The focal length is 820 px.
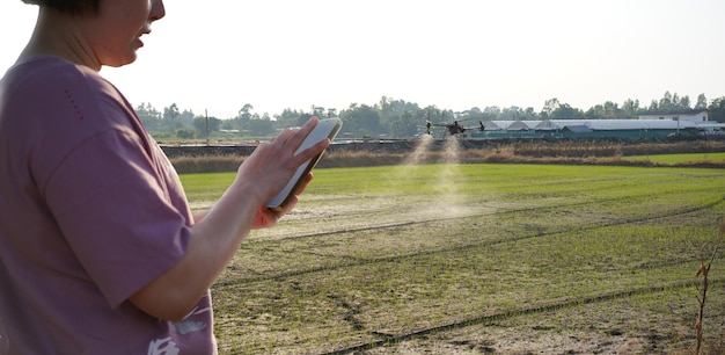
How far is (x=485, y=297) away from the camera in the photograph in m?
8.94

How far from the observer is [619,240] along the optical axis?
1364cm

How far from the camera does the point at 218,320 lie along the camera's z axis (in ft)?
26.5

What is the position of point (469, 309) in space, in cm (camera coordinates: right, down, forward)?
(109, 134, 838)

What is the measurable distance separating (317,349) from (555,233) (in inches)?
340

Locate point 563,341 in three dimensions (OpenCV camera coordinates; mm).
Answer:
(1724, 1406, 7074)

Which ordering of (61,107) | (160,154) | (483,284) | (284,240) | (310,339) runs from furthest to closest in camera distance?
1. (284,240)
2. (483,284)
3. (310,339)
4. (160,154)
5. (61,107)

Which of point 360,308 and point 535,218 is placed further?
point 535,218

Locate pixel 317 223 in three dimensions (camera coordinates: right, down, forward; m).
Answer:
(-0.90, 0.92, 16.61)

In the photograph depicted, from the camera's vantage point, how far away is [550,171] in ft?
124

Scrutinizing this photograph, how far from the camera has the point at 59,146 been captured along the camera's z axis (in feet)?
4.42

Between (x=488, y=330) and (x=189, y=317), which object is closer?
(x=189, y=317)

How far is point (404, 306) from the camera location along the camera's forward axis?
8.55m

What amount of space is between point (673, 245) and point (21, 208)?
12.9 metres

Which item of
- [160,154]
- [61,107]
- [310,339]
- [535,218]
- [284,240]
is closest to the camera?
[61,107]

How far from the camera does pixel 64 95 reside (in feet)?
4.57

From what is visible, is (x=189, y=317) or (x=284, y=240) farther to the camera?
(x=284, y=240)

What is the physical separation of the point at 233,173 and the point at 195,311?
36.7 meters

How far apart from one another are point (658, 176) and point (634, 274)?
2360 cm

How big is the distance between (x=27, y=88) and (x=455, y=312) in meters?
7.13

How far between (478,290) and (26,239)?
26.9 feet

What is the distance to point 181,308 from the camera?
145 centimetres

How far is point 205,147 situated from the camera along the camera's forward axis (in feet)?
143
